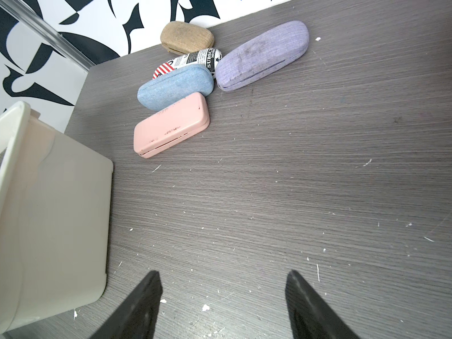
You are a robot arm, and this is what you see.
Should the robot shift its gripper right or left to close the space between the gripper and the blue case at 163,91?
1. left
2. right
Answer:
1. left
Seen from the wrist camera, is moving the lilac case at 268,52 toward the blue case at 163,91 a move to the right or to the left?
1. right
2. left
Answer:
2. left
